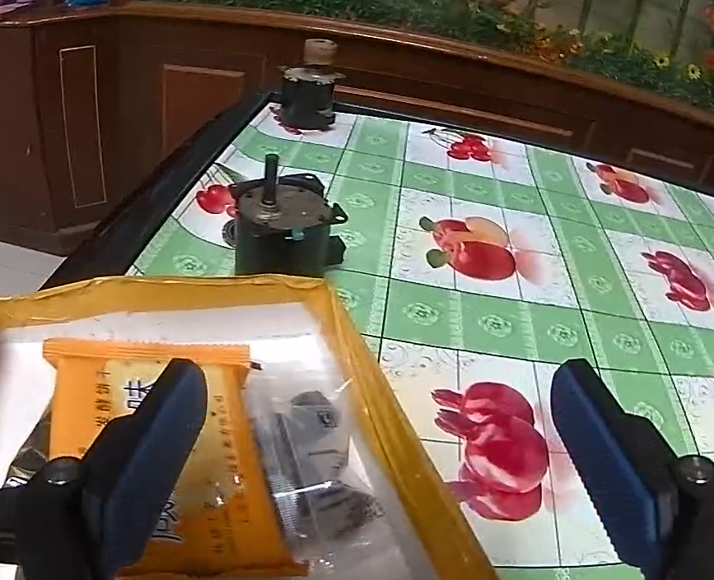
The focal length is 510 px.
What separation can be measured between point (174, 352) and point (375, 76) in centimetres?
112.5

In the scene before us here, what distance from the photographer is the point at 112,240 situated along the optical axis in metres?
0.319

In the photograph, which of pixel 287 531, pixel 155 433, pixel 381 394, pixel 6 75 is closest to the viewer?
pixel 155 433

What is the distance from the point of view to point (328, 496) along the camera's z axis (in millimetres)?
179

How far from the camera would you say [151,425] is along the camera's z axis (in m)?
0.088

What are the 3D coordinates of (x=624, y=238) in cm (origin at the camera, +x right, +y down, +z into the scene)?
(26.1, -4.4, 44.5)

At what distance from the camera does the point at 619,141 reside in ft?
3.956

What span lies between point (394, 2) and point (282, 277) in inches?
43.88

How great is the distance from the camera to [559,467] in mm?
242

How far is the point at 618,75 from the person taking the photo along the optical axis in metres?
1.141

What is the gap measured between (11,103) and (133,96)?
0.362 metres

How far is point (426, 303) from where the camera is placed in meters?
0.333

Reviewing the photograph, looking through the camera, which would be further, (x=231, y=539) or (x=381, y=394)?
(x=381, y=394)

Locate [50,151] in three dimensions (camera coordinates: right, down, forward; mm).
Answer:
(-867, -358, 1196)

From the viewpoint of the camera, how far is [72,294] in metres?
0.217

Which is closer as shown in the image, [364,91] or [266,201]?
[266,201]

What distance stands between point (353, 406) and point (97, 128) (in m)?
1.350

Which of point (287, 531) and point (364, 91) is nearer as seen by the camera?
point (287, 531)

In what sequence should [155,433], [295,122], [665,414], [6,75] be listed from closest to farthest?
[155,433]
[665,414]
[295,122]
[6,75]

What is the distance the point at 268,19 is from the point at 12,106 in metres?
0.755

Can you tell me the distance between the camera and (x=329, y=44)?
1.606ft

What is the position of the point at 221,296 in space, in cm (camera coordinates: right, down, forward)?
(-6.7, 0.4, 24.6)

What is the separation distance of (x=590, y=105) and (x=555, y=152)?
755 millimetres
